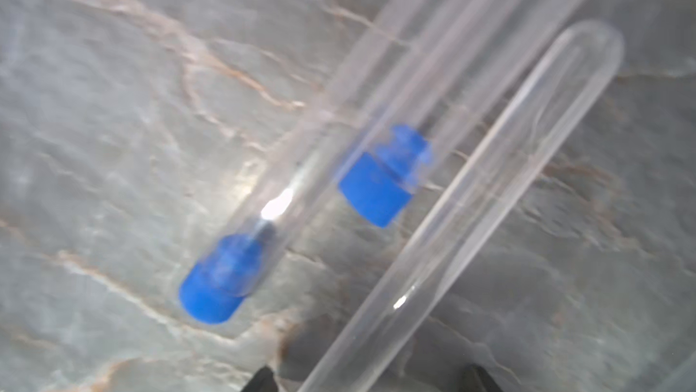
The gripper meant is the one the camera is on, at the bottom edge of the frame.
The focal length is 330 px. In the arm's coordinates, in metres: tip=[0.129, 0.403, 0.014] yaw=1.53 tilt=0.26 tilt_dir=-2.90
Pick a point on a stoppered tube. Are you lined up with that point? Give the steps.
Stoppered tube: pixel (253, 243)
Where the gripper would land: (371, 378)
Gap right in the picture ≈ -0.034 m
Gap up in the picture ≈ 0.039 m
Picture right, in the arm's axes = (cos(yaw), sin(yaw)) = (cos(1.53), sin(1.53)) = (0.041, 0.999)
Picture up, in the arm's axes = (-sin(yaw), cos(yaw)) = (-0.999, 0.041)
Move = gap right * picture right + gap up * picture up = -0.034 * (0.041, 0.999) + 0.039 * (-0.999, 0.041) = (-0.040, -0.032) m
New position = tip + move = (0.129, 0.403) + (-0.040, -0.032) = (0.089, 0.371) m
Length of the move = sqrt((-0.040)^2 + (-0.032)^2) = 0.051 m
Lined up (within 0.02 m)? 0.051 >= 0.02, so no
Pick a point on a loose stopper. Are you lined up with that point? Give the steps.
Loose stopper: pixel (381, 180)
Where the gripper would land: (371, 378)
Gap right in the picture ≈ 0.003 m
Gap up in the picture ≈ 0.057 m
Picture right, in the arm's axes = (cos(yaw), sin(yaw)) = (cos(1.53), sin(1.53)) = (0.041, 0.999)
Picture up, in the arm's axes = (-sin(yaw), cos(yaw)) = (-0.999, 0.041)
Move = gap right * picture right + gap up * picture up = 0.003 * (0.041, 0.999) + 0.057 * (-0.999, 0.041) = (-0.057, 0.005) m
New position = tip + move = (0.129, 0.403) + (-0.057, 0.005) = (0.072, 0.408) m
Length of the move = sqrt((-0.057)^2 + 0.005^2) = 0.057 m
Lined up (within 0.02 m)? 0.057 >= 0.02, so no
